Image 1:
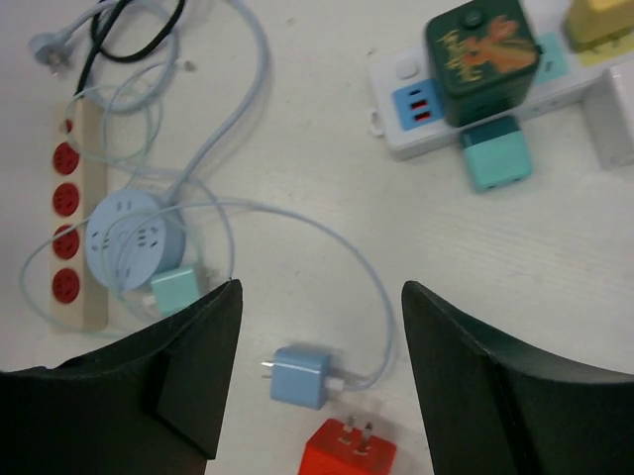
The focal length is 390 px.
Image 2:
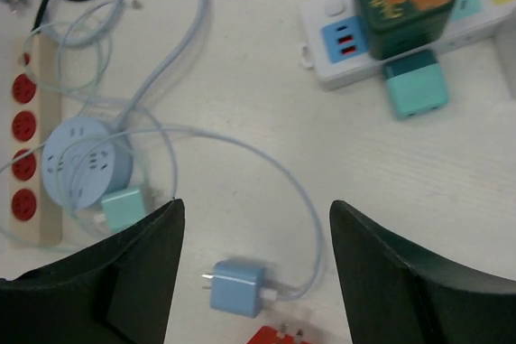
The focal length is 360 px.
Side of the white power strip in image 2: right.
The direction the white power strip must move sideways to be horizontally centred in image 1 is left.
